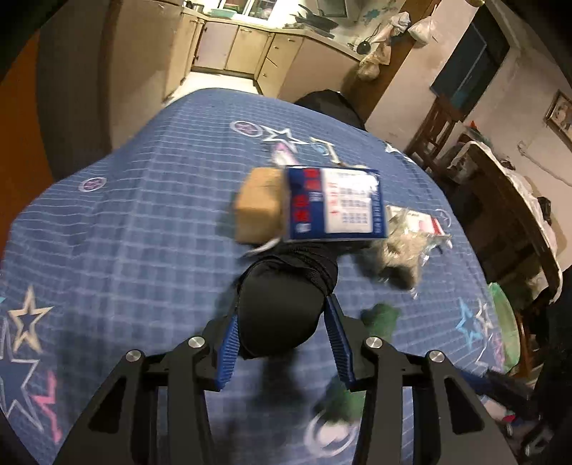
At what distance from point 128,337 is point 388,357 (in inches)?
5.48

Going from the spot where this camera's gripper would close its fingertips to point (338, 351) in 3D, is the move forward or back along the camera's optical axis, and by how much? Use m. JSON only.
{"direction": "back", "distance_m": 0.044}

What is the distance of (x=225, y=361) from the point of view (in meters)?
0.075

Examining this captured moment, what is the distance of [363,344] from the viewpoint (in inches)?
3.04

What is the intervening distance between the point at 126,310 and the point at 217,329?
74 mm

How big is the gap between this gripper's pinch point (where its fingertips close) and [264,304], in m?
0.019

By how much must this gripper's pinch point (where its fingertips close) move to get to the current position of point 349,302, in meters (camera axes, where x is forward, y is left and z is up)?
(0.038, -0.052, -0.012)

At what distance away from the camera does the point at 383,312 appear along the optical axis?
0.506ft

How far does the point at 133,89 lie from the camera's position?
50.1 centimetres

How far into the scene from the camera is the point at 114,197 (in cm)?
14.7

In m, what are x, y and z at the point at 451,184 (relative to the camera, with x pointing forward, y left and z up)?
(1.340, -1.332, 0.476)

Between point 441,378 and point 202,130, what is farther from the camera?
point 202,130

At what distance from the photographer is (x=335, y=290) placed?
0.169m

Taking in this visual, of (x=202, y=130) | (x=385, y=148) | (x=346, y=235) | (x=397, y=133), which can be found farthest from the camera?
(x=397, y=133)

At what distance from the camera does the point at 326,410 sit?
11.3cm

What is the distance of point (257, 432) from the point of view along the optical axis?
3.74 inches

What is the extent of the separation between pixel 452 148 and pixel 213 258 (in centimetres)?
219.5

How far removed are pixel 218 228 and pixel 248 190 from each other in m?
0.038

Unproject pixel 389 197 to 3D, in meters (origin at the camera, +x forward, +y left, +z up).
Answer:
(0.302, -0.158, 0.071)

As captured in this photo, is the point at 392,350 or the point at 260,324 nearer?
the point at 392,350

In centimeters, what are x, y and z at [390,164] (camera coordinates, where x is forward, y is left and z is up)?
(39.0, -21.5, 16.3)

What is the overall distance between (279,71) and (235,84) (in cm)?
86.3

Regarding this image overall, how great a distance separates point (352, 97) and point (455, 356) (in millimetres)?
1679

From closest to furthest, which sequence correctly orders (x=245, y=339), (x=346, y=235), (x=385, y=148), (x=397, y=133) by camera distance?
(x=245, y=339) → (x=346, y=235) → (x=385, y=148) → (x=397, y=133)

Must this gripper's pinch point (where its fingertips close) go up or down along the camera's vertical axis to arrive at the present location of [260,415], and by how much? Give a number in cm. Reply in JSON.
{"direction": "down", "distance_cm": 6.8}

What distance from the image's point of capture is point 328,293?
0.129 m

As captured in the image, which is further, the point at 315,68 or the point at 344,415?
the point at 315,68
